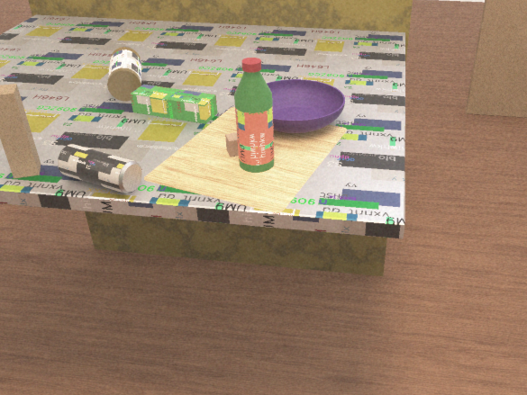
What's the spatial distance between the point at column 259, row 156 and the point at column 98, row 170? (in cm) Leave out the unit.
25
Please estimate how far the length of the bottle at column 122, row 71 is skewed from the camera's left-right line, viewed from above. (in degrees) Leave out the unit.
80
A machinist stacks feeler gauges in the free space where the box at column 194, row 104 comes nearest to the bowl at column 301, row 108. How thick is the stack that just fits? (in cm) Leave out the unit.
7
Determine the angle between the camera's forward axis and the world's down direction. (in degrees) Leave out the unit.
56
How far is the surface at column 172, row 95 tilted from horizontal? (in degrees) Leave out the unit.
2
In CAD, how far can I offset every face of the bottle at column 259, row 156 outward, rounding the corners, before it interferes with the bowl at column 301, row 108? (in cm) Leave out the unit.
5
